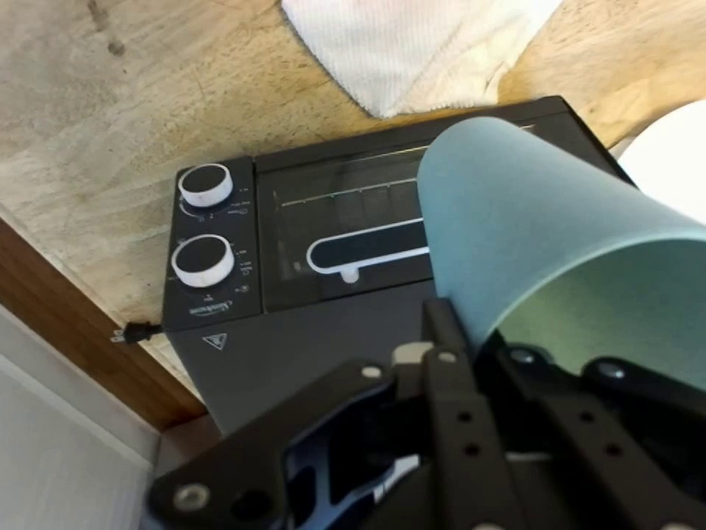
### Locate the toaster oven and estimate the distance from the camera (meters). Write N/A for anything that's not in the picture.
(309,316), 0.371 meters

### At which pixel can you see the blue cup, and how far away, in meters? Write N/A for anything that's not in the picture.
(507,199), 0.160 meters

